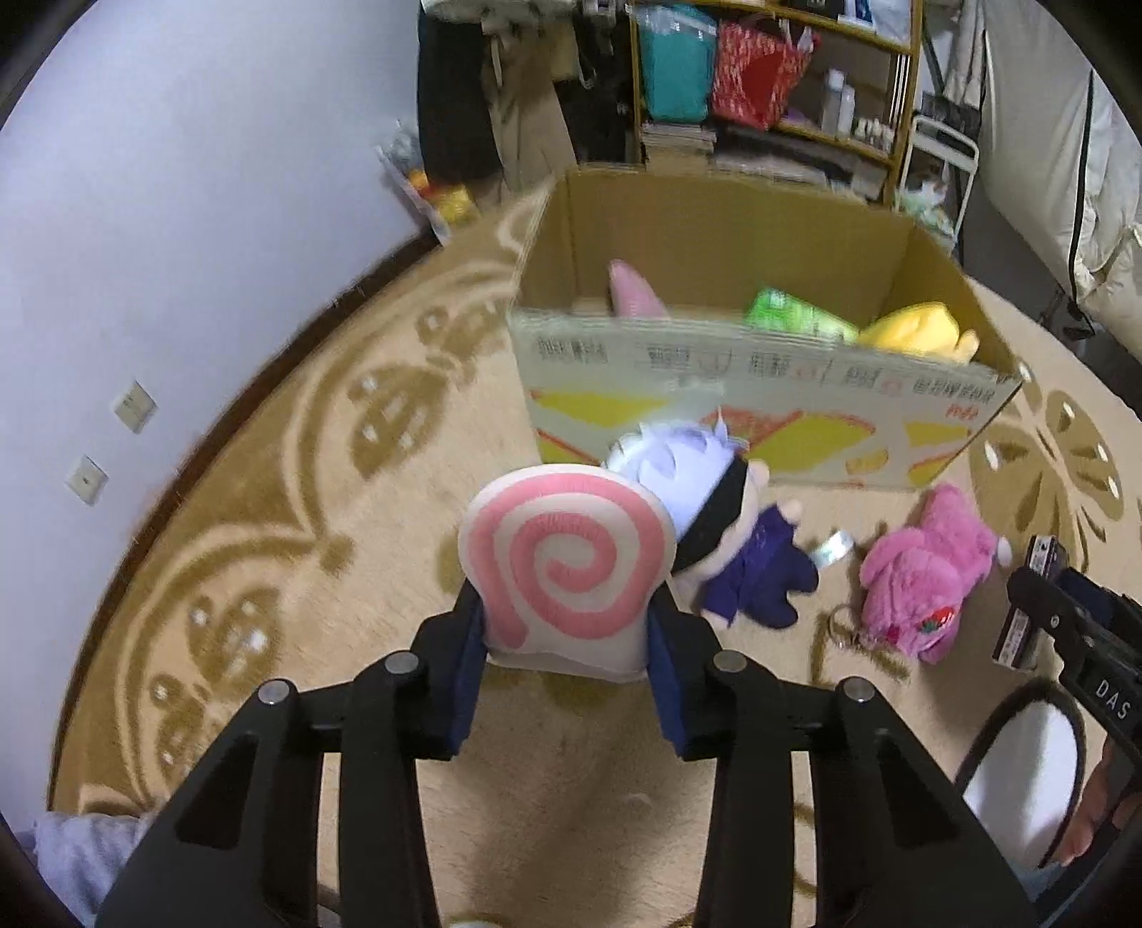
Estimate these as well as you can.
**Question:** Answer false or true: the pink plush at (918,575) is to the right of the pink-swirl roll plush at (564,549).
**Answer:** True.

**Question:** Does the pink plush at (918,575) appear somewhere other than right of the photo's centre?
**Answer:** No.

